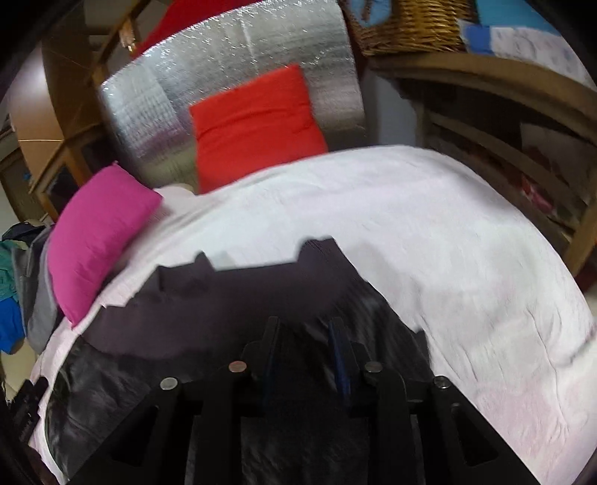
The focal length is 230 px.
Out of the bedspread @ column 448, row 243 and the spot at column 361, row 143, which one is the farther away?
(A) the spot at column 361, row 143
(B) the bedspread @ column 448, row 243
A
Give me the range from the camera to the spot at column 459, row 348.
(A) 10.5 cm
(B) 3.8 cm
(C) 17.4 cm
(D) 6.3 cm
C
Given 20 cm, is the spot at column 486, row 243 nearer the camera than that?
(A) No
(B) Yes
A
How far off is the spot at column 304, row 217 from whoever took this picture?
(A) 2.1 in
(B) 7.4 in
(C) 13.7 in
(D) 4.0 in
C
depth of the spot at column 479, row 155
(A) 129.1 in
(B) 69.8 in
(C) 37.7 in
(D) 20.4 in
D
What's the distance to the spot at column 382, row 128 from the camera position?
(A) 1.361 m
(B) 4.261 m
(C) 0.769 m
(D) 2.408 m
C
